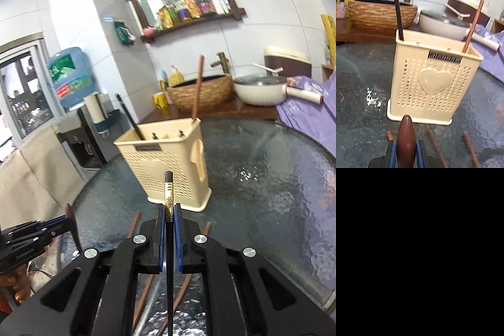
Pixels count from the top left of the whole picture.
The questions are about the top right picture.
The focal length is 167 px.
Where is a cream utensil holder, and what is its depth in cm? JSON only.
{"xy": [433, 87], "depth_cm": 27.8}
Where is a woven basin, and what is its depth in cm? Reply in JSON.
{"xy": [380, 14], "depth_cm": 68.5}
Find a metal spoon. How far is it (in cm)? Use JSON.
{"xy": [404, 150], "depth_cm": 11.2}
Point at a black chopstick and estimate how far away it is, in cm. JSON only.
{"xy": [398, 11], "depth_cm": 25.1}
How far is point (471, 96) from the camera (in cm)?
45.0
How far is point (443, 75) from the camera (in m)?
0.26
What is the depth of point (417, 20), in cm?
102.9
